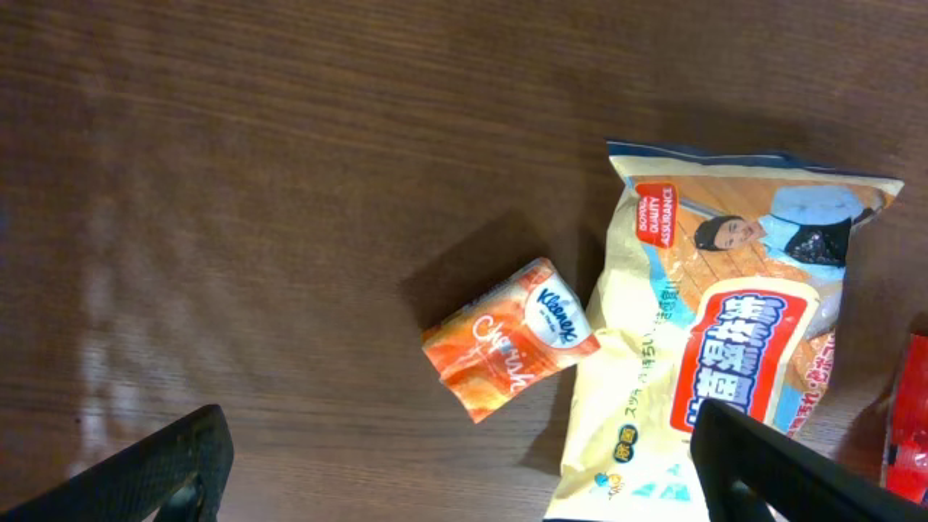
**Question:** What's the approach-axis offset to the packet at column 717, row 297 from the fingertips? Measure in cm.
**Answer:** 11.7

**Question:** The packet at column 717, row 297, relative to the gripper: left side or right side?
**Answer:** right

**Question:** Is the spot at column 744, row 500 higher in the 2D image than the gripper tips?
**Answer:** no

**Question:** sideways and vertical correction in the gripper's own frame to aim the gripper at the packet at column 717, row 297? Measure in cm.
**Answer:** right by 11.7; down by 3.8

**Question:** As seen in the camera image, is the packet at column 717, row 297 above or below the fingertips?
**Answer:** above

